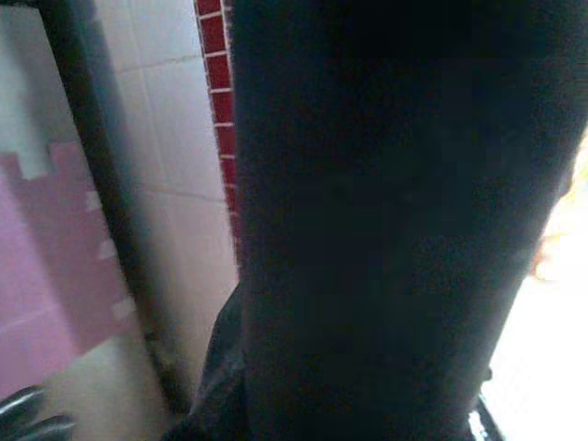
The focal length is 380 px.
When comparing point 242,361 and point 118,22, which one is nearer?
point 242,361

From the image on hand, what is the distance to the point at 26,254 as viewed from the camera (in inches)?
23.69

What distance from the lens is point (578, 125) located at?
0.159ft

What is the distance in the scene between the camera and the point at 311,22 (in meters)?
0.044

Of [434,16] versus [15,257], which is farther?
[15,257]

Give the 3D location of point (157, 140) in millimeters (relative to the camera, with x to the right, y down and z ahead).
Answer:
(-245, -145, 671)

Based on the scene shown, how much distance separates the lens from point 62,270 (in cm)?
64.8

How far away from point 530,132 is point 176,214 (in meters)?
0.736

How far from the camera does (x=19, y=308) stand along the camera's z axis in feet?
1.978

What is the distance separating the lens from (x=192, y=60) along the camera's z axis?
534 mm

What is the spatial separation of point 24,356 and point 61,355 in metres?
0.059

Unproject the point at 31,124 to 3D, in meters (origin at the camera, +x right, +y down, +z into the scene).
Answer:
(-0.418, -0.153, 0.594)

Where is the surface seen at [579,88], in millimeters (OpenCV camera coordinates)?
(35, -16, 46)

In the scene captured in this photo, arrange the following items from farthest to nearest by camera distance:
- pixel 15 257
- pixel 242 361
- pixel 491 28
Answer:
pixel 15 257 → pixel 242 361 → pixel 491 28

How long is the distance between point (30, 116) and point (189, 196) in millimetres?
275

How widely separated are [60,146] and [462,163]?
0.724 metres

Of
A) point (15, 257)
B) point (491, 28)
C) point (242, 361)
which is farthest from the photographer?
point (15, 257)

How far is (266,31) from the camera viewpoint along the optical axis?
4.5 cm

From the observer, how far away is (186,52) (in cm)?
53.7

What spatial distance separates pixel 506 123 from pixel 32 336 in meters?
0.765

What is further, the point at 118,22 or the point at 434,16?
the point at 118,22

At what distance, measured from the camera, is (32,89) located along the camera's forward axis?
59.1cm

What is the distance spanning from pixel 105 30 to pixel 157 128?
0.183m
